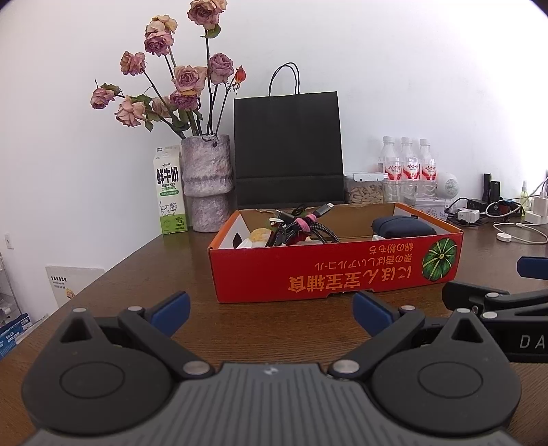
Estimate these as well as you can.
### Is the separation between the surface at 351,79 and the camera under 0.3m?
No

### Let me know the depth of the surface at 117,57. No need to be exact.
Roughly 0.61m from the viewpoint.

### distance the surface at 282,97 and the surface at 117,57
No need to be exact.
That's roughly 0.63m.

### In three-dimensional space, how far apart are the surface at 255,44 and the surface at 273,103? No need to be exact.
Estimated: 0.25m.

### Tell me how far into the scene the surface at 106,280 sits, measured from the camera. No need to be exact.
That's 0.37m.

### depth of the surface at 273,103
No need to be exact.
The depth is 0.56m.

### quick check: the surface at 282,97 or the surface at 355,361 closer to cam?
the surface at 355,361

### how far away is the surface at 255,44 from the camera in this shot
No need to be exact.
Its depth is about 0.60m.

